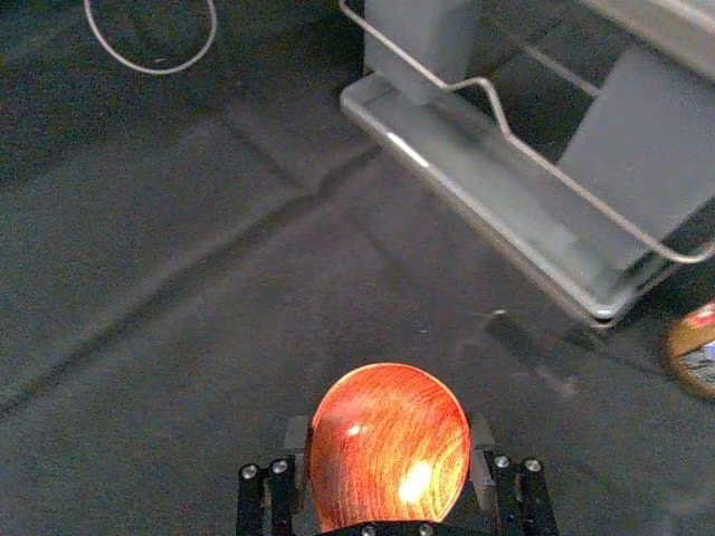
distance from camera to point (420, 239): 28.6 centimeters
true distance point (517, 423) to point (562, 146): 21.0 centimeters
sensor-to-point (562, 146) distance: 32.9 centimeters
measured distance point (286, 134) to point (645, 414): 29.1 centimeters
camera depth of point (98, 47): 37.4 centimeters
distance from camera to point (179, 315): 26.4 centimeters
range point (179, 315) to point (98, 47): 27.0 centimeters
